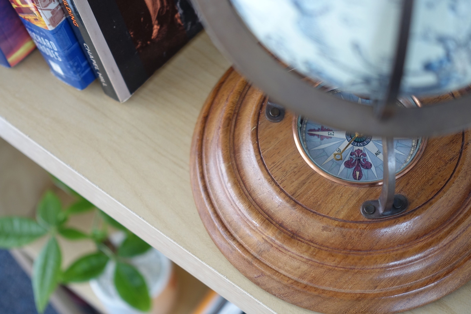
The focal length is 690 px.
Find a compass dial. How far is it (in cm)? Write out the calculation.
Pixel: (353, 150)
Opposite edges: (297, 144), (417, 158)
Size in the image = √((417 − 297)² + (158 − 144)²) = 121 px
Real size ≈ 7.3 cm
Distance from the camera = focal length × real size ÷ size in the image = 690 × 7.3 ÷ 121 = 41.6 cm
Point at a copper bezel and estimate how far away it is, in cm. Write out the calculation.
Pixel: (351, 183)
Opposite edges: (304, 161), (426, 142)
Size in the image = √((426 − 304)² + (161 − 142)²) = 123 px
Real size ≈ 7.4 cm
Distance from the camera = focal length × real size ÷ size in the image = 690 × 7.4 ÷ 123 = 41.5 cm
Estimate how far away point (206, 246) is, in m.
0.442
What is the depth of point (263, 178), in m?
0.412
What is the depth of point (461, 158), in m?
0.412
